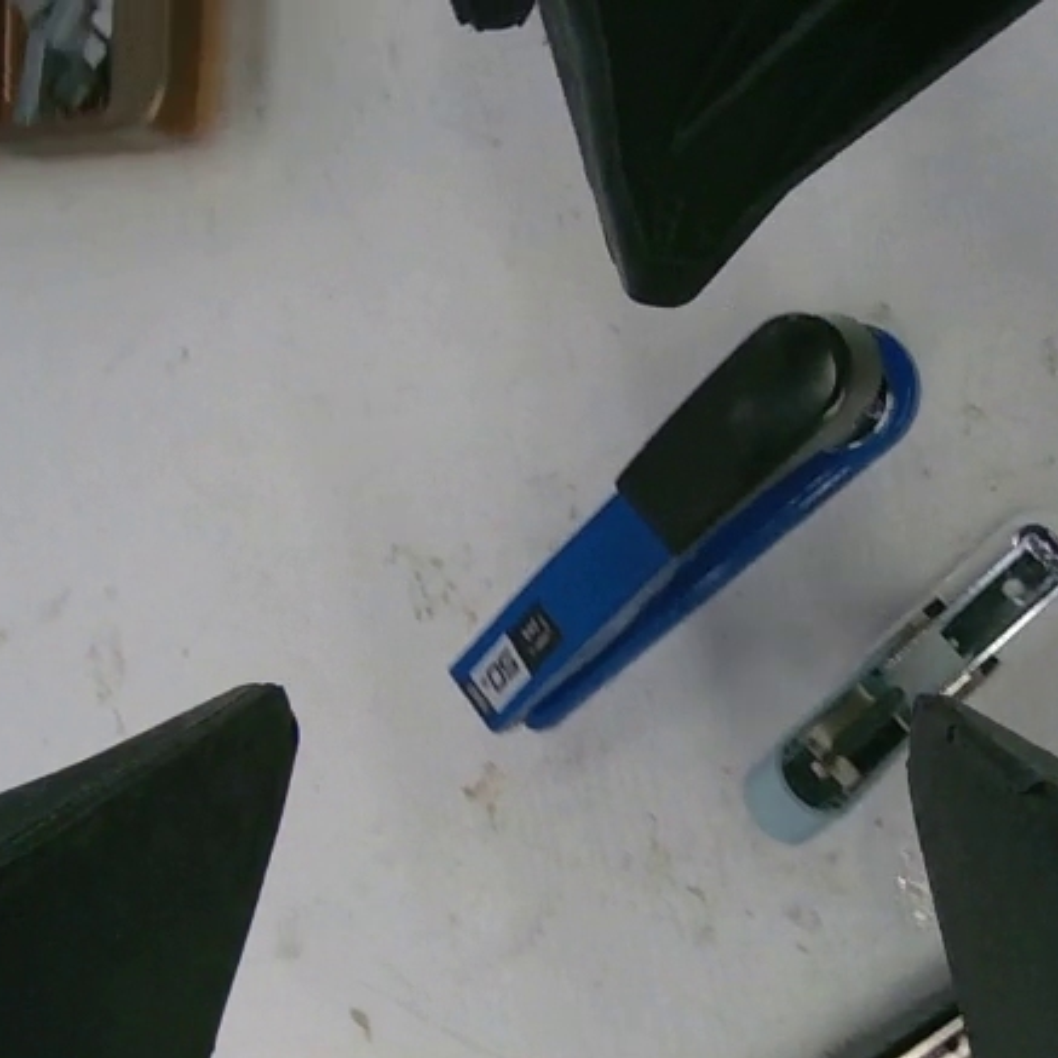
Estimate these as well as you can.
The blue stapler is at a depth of 0.231 meters.
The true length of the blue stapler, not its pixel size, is 0.147 meters.
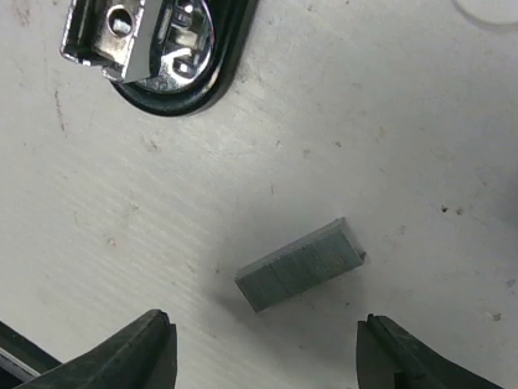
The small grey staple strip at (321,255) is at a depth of 0.148 meters.
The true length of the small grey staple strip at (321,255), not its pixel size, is 0.036 meters.
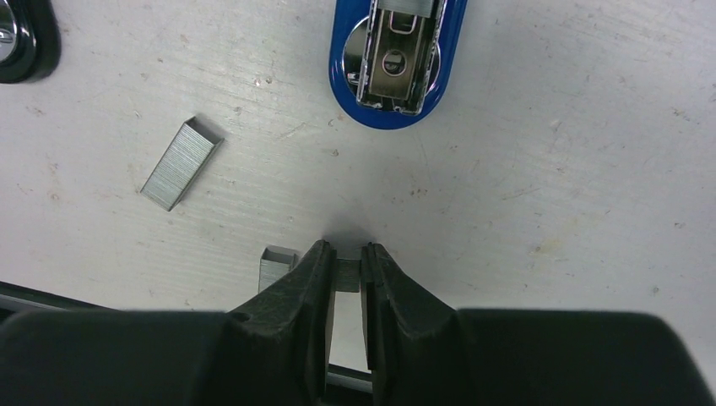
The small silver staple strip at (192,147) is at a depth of 0.126 meters.
